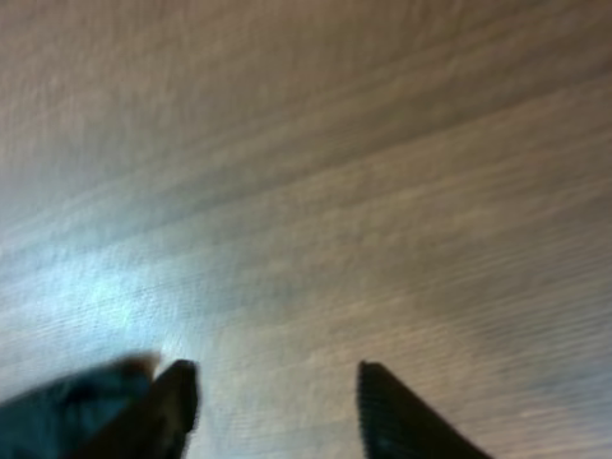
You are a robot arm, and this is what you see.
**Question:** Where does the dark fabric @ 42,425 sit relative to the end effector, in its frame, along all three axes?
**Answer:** Left: 11.2 cm, down: 9.5 cm, forward: 6.6 cm.

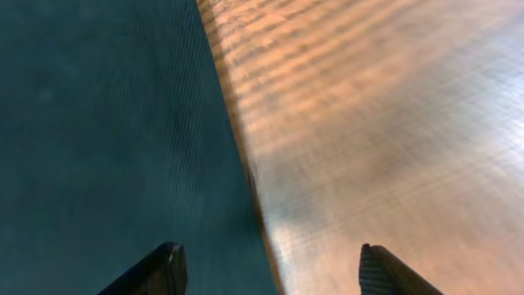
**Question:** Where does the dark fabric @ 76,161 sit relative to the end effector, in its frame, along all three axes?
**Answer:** Left: 5.9 cm, up: 1.5 cm, forward: 2.4 cm.

